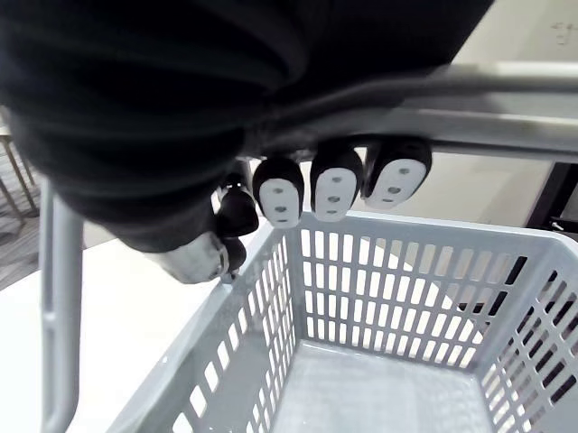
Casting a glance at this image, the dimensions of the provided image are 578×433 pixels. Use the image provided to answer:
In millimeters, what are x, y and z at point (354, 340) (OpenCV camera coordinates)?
(86, 134, 322)

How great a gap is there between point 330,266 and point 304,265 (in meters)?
0.033

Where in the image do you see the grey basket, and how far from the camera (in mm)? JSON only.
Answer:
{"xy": [397, 280], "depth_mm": 257}

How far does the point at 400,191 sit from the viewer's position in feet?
0.290

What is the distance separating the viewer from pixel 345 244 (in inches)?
11.56

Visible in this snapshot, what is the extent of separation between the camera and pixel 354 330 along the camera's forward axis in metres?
0.316

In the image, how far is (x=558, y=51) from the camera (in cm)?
59.0

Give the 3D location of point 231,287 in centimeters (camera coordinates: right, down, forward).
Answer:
(-3.2, 3.8, 17.3)

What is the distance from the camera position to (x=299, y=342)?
1.094 feet

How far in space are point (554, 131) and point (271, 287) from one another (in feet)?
0.668

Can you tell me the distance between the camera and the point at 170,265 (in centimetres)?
9.0

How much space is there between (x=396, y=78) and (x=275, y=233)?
0.182m

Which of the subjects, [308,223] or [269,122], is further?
[308,223]

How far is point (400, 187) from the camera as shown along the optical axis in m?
0.087

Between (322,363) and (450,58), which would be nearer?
(450,58)

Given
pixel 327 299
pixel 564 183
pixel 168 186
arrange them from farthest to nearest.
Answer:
pixel 564 183, pixel 327 299, pixel 168 186

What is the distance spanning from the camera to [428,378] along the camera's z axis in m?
0.310

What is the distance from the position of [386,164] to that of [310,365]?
298 millimetres
